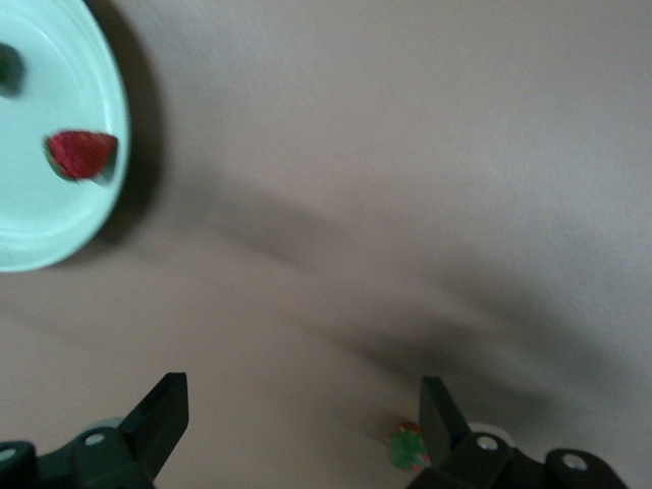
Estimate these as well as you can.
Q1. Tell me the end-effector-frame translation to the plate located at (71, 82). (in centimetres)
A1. The hand-frame displacement from the fingertips to the plate located at (71, 82) is 14.3 cm left, 15.5 cm up and 8.2 cm forward.

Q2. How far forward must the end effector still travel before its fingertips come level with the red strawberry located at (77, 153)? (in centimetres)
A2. It's 6.7 cm.

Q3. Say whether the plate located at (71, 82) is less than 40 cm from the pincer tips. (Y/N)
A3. Y

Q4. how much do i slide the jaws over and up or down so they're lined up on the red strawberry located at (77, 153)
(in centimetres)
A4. The move is 13.2 cm left and 11.1 cm up.

